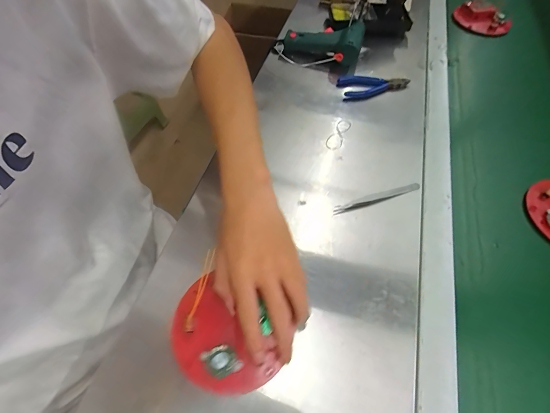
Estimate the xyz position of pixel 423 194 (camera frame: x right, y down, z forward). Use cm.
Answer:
(20.8, -1.7, 42.9)

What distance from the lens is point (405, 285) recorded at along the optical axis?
1.251 feet

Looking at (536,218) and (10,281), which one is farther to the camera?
(536,218)

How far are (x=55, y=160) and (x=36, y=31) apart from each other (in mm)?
108

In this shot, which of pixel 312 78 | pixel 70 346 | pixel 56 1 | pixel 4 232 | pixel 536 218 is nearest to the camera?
pixel 56 1

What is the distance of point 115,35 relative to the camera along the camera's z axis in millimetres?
279

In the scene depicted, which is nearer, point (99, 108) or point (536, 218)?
point (99, 108)

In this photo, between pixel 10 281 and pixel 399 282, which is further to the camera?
pixel 399 282

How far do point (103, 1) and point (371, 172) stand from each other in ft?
1.173

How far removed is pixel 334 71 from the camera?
21.97 inches

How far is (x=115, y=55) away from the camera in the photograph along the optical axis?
11.99 inches

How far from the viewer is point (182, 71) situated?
0.334 meters

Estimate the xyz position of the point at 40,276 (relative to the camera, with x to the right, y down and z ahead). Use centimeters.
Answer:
(-23.1, 6.9, 30.3)

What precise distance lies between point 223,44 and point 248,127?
0.341 feet

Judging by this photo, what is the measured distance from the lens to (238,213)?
1.025 feet

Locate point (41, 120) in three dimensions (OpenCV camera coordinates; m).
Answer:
(-0.193, -0.071, 0.254)

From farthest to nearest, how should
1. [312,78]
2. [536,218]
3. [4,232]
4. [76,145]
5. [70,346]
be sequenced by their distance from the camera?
[312,78] > [536,218] > [70,346] > [76,145] > [4,232]

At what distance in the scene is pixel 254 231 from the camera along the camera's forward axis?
30.2 cm

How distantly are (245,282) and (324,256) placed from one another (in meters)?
0.172

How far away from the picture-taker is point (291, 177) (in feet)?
1.424

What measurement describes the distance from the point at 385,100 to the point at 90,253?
51.4cm

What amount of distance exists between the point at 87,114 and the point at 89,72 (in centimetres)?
4.2

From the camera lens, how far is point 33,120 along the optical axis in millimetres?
244
